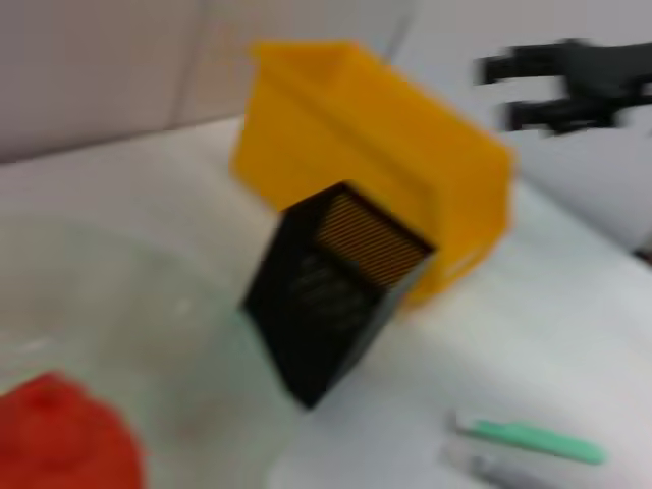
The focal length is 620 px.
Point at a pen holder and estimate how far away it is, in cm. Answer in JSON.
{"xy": [332, 284], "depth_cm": 32.7}
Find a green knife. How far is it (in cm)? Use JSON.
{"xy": [531, 440], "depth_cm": 42.2}
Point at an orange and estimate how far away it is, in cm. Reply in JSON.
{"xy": [60, 438], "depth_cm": 22.9}
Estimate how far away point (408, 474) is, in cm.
37.0
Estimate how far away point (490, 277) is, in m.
0.59
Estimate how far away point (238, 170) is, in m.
0.52
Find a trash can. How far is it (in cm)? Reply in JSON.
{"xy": [377, 173], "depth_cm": 43.4}
